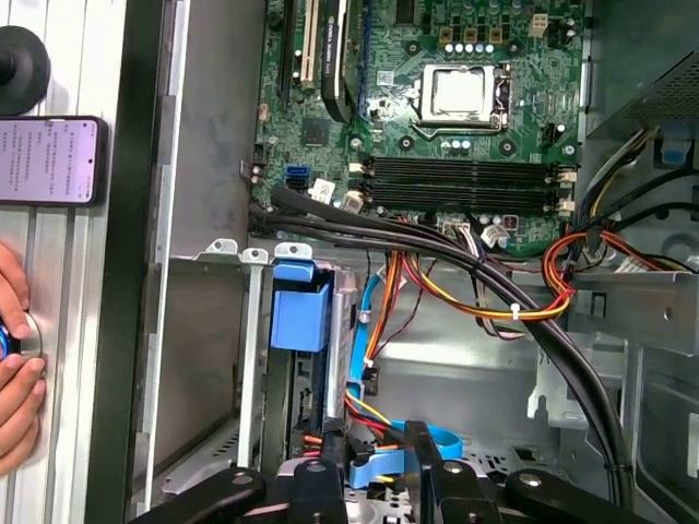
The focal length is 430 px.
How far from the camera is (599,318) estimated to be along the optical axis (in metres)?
0.264

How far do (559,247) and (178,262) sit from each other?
0.236 m

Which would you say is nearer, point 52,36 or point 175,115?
point 175,115

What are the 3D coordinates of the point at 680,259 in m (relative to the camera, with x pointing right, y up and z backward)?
(0.241, 0.006, -0.311)

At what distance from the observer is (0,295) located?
0.365 m

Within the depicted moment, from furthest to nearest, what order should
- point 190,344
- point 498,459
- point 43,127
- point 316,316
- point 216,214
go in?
1. point 43,127
2. point 498,459
3. point 216,214
4. point 190,344
5. point 316,316

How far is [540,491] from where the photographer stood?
0.099m

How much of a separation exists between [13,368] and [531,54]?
488 mm

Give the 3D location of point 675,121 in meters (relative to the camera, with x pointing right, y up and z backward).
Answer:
(0.215, 0.096, -0.282)

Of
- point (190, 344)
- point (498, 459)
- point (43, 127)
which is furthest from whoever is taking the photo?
point (43, 127)

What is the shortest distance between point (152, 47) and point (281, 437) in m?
0.185

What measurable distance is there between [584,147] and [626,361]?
0.574 ft

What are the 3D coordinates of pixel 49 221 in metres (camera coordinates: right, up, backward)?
(-0.274, 0.043, -0.390)

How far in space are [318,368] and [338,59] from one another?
189 millimetres

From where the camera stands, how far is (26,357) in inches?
15.05

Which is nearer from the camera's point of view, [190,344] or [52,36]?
[190,344]

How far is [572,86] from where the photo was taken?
1.037 feet

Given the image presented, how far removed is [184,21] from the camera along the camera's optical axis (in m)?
0.196

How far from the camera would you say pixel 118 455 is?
7.33 inches

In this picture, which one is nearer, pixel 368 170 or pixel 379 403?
pixel 368 170

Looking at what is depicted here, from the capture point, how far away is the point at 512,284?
0.251m

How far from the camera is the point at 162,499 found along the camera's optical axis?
19.6 cm

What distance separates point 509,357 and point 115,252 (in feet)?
0.915
